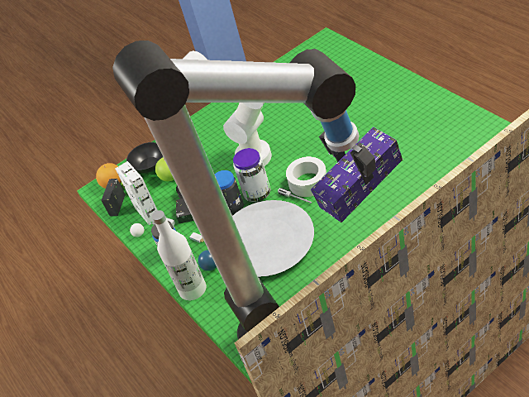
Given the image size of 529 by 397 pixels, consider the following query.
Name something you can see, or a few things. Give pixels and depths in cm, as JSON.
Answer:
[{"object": "bowl", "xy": [145, 157], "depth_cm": 234.5}]

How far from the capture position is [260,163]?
203.6 cm

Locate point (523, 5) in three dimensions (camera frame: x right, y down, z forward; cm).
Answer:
(143.1, -106.6, 402.3)

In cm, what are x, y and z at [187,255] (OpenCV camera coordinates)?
(-19.3, 14.1, 181.8)

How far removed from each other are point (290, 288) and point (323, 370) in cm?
22.2

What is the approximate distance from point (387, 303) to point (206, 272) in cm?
49.1

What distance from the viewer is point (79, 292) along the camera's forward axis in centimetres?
326.9

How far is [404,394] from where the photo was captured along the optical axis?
7.273ft

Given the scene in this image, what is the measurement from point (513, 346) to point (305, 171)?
1.097m

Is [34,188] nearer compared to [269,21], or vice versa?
[34,188]

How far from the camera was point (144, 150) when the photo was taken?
7.693 ft

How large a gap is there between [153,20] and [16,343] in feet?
7.867

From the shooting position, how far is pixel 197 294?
191.5 cm

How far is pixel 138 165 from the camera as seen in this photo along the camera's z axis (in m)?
2.326

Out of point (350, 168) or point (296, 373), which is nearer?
point (350, 168)

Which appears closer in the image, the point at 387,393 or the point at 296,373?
the point at 296,373

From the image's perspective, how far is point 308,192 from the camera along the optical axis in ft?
6.816

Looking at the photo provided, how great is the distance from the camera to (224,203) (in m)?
1.432
